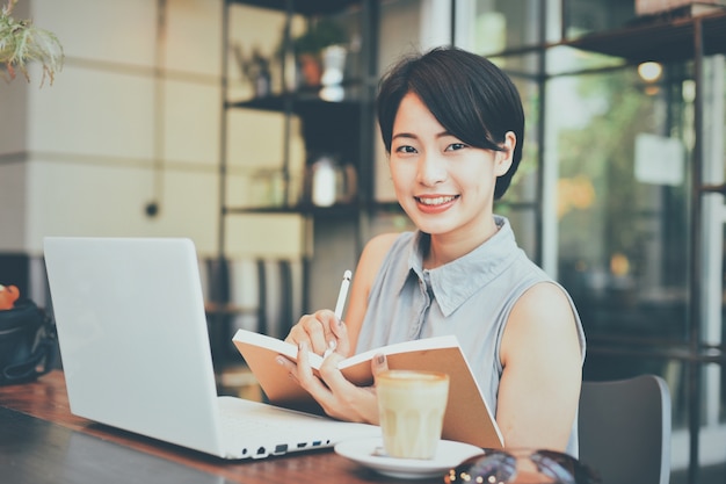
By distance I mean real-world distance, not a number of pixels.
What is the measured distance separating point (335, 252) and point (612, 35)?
84.7 inches

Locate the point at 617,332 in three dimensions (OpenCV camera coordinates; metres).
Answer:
(1.65, 0.59, 5.75)

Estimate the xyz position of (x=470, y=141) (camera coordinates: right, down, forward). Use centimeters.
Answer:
(17, -16, 144)

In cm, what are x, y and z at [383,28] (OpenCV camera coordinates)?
(10, -106, 439)

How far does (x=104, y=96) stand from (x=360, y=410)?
4.20 metres

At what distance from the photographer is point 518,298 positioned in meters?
1.40

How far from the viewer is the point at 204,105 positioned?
541 cm

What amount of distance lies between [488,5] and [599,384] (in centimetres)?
317

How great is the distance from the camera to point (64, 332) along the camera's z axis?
1.28 meters

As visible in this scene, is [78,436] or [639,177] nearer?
[78,436]

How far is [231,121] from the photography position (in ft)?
17.9

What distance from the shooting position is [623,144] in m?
6.15

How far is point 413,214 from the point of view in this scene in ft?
4.96

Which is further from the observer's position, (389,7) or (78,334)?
(389,7)

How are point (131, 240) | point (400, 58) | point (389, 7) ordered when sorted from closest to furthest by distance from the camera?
point (131, 240) → point (400, 58) → point (389, 7)

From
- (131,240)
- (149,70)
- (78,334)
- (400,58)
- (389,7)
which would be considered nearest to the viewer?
(131,240)

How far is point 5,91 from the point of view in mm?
4945

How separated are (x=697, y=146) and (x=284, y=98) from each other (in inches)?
91.2

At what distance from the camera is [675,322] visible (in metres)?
5.57

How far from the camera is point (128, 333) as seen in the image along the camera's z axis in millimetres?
1127

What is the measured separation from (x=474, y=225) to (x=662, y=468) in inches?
19.9

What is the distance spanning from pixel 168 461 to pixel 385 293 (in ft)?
2.28

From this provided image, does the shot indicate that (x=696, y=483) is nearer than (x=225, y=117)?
Yes
